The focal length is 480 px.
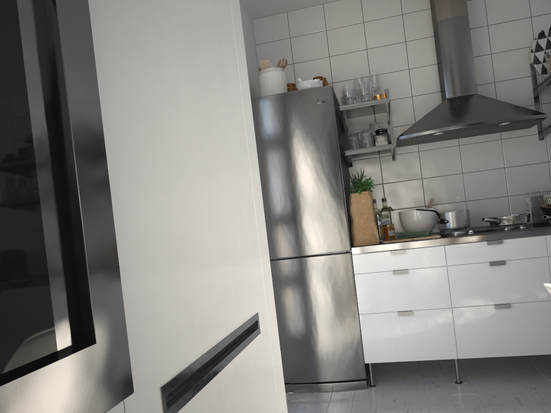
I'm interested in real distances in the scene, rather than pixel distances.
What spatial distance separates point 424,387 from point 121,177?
2.60 metres

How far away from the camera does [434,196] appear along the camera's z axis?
10.9 feet

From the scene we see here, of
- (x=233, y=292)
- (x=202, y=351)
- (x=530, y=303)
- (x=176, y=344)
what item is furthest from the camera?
(x=530, y=303)

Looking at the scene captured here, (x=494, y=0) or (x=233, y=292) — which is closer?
(x=233, y=292)

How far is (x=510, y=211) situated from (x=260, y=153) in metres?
1.73

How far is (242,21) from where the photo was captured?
3.29 m

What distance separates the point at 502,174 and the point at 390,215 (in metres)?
0.80

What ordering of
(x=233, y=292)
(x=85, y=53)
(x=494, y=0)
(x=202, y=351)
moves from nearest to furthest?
(x=85, y=53) → (x=202, y=351) → (x=233, y=292) → (x=494, y=0)

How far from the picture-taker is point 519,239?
2593 millimetres

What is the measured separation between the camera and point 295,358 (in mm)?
2867

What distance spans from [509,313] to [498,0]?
2076mm

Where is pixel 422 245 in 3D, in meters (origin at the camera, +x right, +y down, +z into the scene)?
(0.84, 0.12, 2.71)

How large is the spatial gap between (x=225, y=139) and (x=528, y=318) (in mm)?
2317

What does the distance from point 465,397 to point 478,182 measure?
4.77 feet

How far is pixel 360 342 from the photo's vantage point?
110 inches

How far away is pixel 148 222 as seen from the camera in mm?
594

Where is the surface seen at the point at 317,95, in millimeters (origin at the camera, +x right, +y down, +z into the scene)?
(249, -761, 2808)

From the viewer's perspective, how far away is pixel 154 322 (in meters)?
0.58

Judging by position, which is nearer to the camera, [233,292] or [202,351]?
[202,351]

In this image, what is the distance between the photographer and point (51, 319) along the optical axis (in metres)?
0.41

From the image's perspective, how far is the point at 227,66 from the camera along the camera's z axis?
1.01 metres

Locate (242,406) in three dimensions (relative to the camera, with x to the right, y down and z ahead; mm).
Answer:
(-59, 325, 854)

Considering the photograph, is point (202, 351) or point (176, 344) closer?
point (176, 344)
